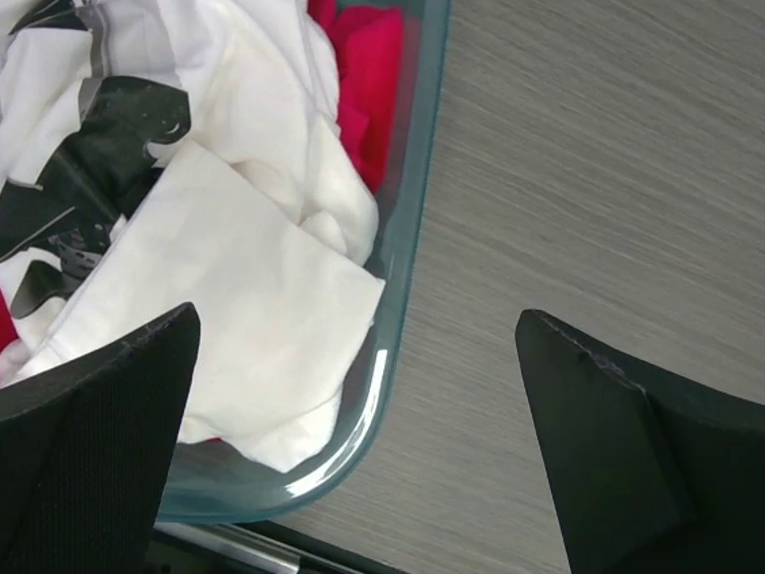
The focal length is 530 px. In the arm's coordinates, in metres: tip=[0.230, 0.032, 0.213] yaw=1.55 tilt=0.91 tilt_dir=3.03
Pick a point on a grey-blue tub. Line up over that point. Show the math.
Grey-blue tub: pixel (408, 252)
Where the gripper would land: (339, 299)
Gap right in the image ≈ 0.037 m
Gap up in the image ≈ 0.024 m
Image right, in the arm's axes = (cos(yaw), sin(yaw)) = (cos(1.55), sin(1.55)) = (0.021, 1.000)
Image up, in the arm's axes = (-sin(yaw), cos(yaw)) = (-1.000, 0.021)
Move = gap right × image right + gap up × image up = 0.037 × (0.021, 1.000) + 0.024 × (-1.000, 0.021) = (-0.023, 0.038) m
Goal = tip + move = (0.230, 0.032) + (-0.023, 0.038) = (0.207, 0.070) m
Length of the move = √((-0.023)² + 0.038²) = 0.044 m
Lined up before the move (within 0.02 m)? 0.044 ≥ 0.02, so no
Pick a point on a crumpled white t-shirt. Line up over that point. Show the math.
Crumpled white t-shirt: pixel (225, 252)
Where the gripper would land: (339, 299)
Gap right in the image ≈ -0.053 m
Gap up in the image ≈ 0.023 m
Image right, in the arm's axes = (cos(yaw), sin(yaw)) = (cos(1.55), sin(1.55)) = (0.021, 1.000)
Image up, in the arm's axes = (-sin(yaw), cos(yaw)) = (-1.000, 0.021)
Move = gap right × image right + gap up × image up = -0.053 × (0.021, 1.000) + 0.023 × (-1.000, 0.021) = (-0.024, -0.053) m
Goal = tip + move = (0.230, 0.032) + (-0.024, -0.053) = (0.206, -0.021) m
Length of the move = √((-0.024)² + (-0.053)²) = 0.058 m
Lined up before the move (within 0.02 m)? 0.058 ≥ 0.02, so no
